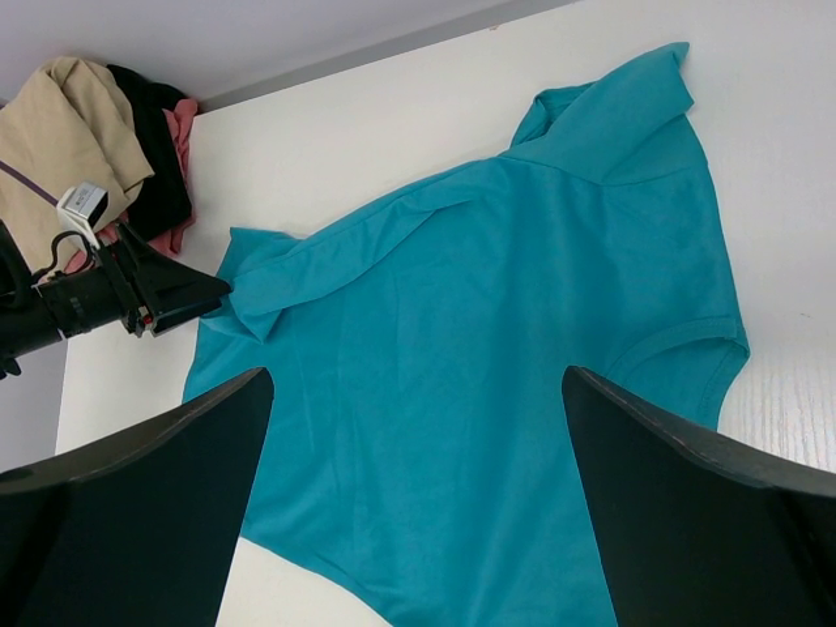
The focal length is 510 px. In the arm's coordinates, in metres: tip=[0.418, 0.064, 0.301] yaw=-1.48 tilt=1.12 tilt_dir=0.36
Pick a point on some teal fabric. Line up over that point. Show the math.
Teal fabric: at (416, 329)
Going straight down, the gripper lands at: (595, 395)
Offset right in the image ≈ -0.161 m
Offset up in the image ≈ 0.064 m
Image right, in the arm's axes = (cos(yaw), sin(yaw)) = (cos(-1.48), sin(-1.48)) = (0.091, -0.996)
Image up, in the arm's axes = (-sin(yaw), cos(yaw)) = (0.996, 0.091)
Move = offset right × image right + offset up × image up = -0.161 × (0.091, -0.996) + 0.064 × (0.996, 0.091) = (0.049, 0.166) m
New position = tip + move = (0.418, 0.064) + (0.049, 0.166) = (0.467, 0.230) m
Length of the move = √(0.049² + 0.166²) = 0.173 m
Lined up before the move (within 0.02 m)? 0.173 ≥ 0.02, so no
